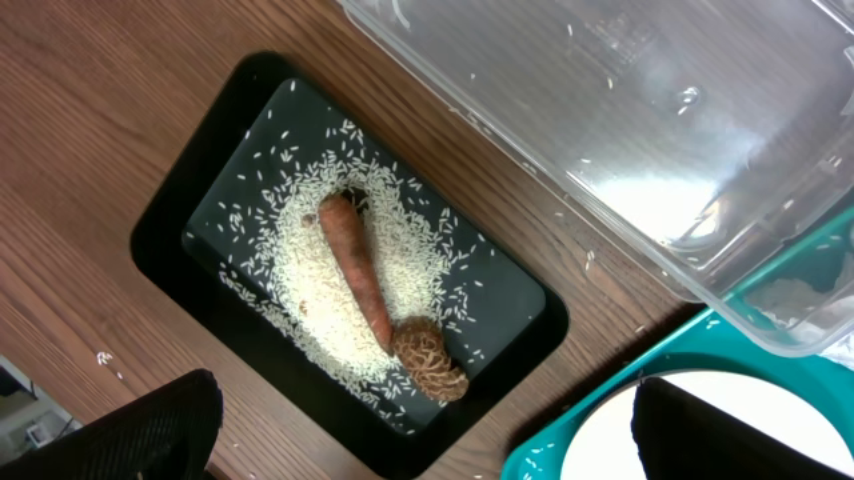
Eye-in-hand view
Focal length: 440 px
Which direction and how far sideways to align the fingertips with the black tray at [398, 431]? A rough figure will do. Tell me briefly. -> For the black tray: 1 inch to the left.
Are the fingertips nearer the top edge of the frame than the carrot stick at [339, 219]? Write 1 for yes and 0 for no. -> 0.
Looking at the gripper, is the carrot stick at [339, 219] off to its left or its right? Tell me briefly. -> Left!
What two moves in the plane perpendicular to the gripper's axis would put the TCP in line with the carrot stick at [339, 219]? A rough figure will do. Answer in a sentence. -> Move the gripper 2 inches left and 2 inches down.
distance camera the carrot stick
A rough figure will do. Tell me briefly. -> About 12 inches from the camera.
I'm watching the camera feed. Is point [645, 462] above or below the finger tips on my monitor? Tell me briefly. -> Point [645, 462] appears below the finger tips in the picture.
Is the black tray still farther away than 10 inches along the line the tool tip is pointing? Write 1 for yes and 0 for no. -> 0
